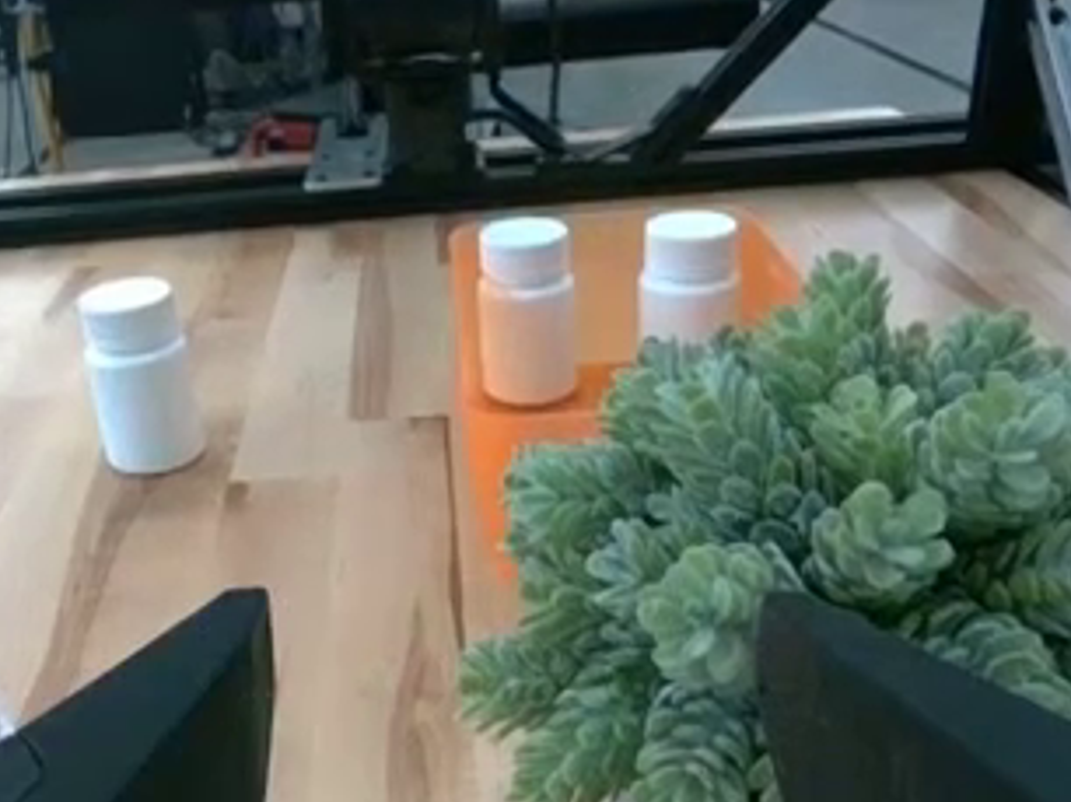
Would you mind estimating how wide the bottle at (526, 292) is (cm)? 3.3 centimetres
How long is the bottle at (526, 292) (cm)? 6.9 centimetres
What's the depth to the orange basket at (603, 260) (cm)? 50.6 centimetres
